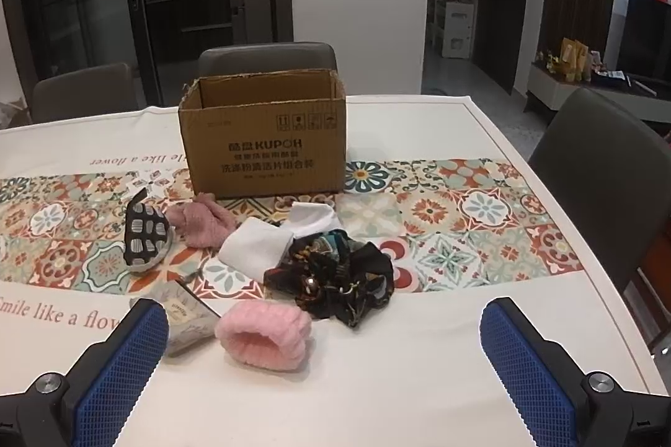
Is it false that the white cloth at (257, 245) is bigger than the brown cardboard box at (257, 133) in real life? Yes
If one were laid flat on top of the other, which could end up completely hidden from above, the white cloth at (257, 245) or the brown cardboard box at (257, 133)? The white cloth
